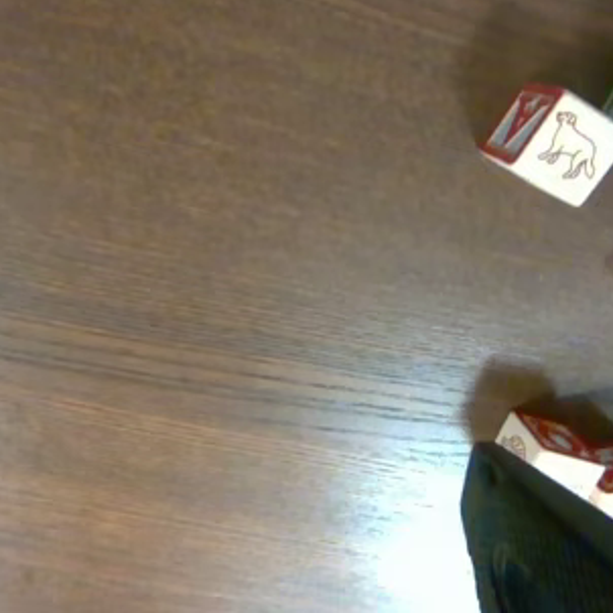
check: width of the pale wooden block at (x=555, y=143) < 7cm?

yes

